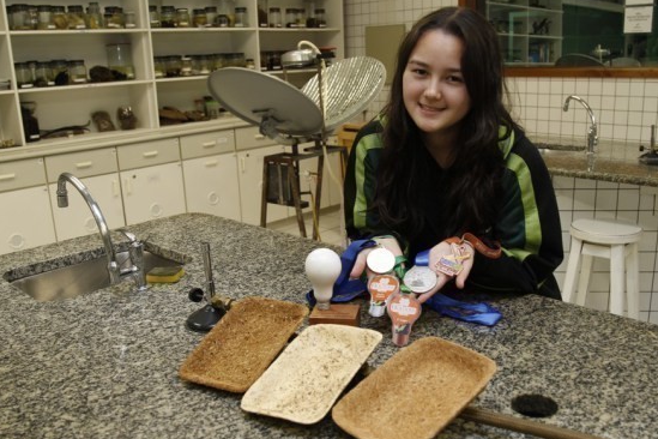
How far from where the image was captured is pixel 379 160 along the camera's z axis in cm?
155

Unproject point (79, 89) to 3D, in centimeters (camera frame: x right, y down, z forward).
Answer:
(-167, -87, 415)

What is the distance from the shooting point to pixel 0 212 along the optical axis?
3477 mm

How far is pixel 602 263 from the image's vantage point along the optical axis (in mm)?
2662

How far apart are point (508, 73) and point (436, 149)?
2905 mm

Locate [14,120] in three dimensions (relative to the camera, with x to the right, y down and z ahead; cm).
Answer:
(-186, -58, 368)

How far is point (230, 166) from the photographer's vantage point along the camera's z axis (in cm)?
450

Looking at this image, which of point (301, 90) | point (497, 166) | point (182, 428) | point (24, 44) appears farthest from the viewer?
point (24, 44)

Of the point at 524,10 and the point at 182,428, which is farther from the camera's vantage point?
the point at 524,10

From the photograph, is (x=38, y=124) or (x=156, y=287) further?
(x=38, y=124)

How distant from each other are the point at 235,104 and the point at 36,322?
3.66 ft

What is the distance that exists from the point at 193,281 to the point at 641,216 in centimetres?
198

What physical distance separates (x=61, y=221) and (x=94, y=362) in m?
2.82

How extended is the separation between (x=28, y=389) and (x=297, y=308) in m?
0.50

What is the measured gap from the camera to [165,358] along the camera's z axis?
1.17 m

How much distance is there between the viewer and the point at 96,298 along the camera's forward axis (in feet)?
4.88

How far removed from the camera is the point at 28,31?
11.8 ft

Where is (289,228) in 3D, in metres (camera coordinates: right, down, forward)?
(-0.32, 0.07, 4.96)

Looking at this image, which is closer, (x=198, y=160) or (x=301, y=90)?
(x=301, y=90)

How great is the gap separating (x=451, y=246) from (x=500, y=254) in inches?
4.8

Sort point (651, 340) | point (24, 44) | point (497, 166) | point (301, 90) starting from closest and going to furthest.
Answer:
point (651, 340)
point (497, 166)
point (301, 90)
point (24, 44)

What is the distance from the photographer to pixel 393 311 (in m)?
1.17

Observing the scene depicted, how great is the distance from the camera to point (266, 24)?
478cm
